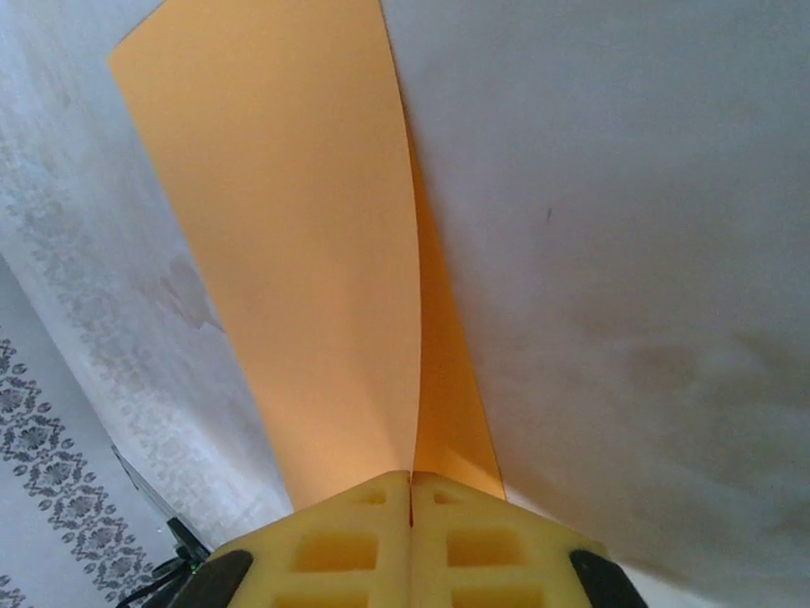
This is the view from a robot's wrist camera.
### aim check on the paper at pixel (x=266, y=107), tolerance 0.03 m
No.

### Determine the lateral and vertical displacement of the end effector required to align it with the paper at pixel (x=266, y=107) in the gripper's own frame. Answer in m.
Left: 0.026 m and up: 0.066 m.

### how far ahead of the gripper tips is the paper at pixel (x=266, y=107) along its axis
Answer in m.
0.030 m.

